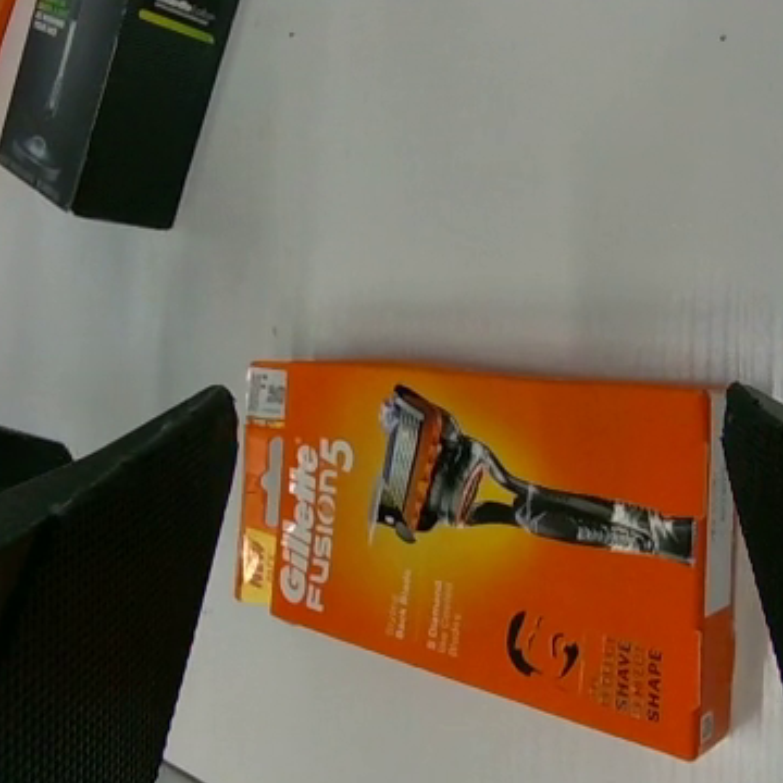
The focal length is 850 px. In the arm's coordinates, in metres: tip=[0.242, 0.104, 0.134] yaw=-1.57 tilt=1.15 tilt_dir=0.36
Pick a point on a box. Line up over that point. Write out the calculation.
Box: pixel (501, 533)
Spot straight below the gripper: (708, 409)
Error right in the picture: about -0.072 m
Error up in the picture: about -0.038 m
Picture right, in the arm's axes = (cos(yaw), sin(yaw)) = (cos(-1.57), sin(-1.57)) = (0.001, -1.000)
Picture up, in the arm's axes = (-sin(yaw), cos(yaw)) = (1.000, 0.001)
Move = error right * picture right + error up * picture up = -0.072 * (0.001, -1.000) + (-0.038) * (1.000, 0.001) = (-0.038, 0.072) m
New position = tip + move = (0.242, 0.104) + (-0.038, 0.072) = (0.204, 0.176) m
Distance to move = sqrt((-0.038)^2 + 0.072^2) = 0.081 m
Lined up before moving (within 0.02 m)? 0.081 >= 0.02, so no
